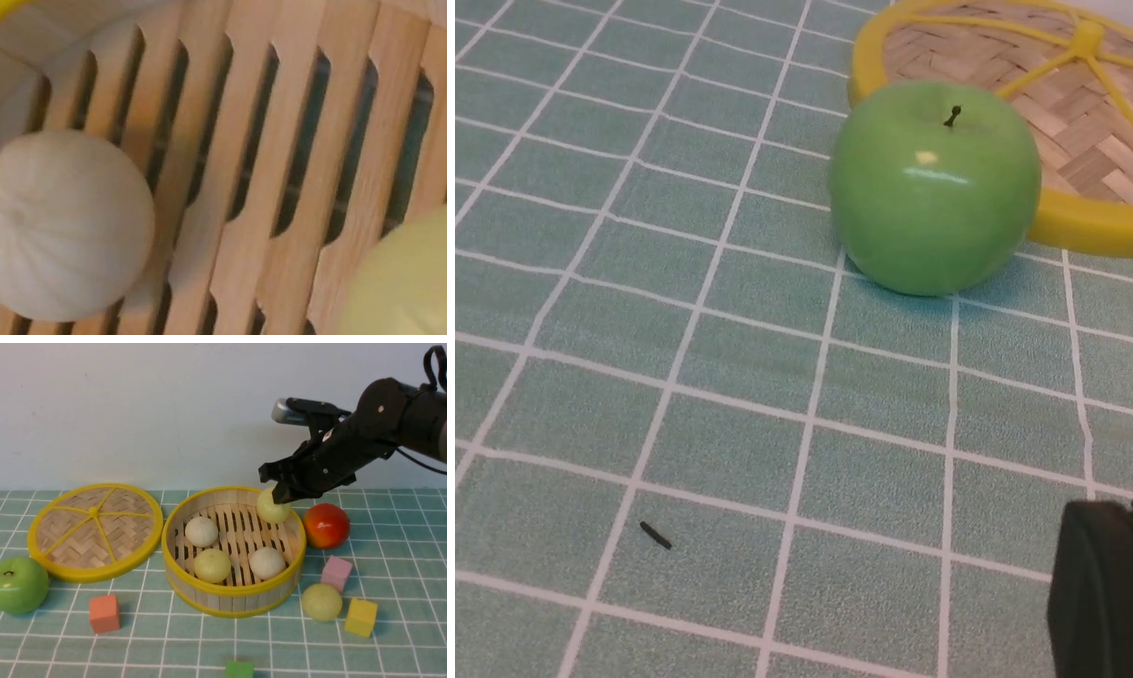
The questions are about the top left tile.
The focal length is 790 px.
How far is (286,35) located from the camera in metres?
0.237

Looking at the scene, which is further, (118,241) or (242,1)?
(242,1)

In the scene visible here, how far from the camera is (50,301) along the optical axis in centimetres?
21.4

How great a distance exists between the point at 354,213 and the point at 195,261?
0.049m

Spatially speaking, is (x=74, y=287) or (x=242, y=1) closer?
(x=74, y=287)

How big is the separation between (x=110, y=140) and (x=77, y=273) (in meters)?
0.053

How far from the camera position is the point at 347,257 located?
0.219m

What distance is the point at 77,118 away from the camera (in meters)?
0.259

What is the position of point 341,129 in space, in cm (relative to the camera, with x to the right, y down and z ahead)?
(3.4, -1.1, 22.7)

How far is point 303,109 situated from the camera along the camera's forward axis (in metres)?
0.233

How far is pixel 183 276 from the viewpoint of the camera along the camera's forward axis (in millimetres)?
234

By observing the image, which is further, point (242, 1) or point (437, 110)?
point (242, 1)

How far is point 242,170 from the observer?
23.7cm

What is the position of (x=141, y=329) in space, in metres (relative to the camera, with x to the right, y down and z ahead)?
(-0.025, 0.049, 0.237)

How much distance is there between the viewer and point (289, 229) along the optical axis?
0.226 metres

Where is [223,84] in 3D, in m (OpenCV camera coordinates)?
(0.000, -0.026, 0.245)

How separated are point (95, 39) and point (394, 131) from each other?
0.101 metres

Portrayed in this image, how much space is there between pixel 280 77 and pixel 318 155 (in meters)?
0.027

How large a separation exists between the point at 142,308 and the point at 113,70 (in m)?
0.076

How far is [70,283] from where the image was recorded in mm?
212

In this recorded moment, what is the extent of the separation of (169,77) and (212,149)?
28mm
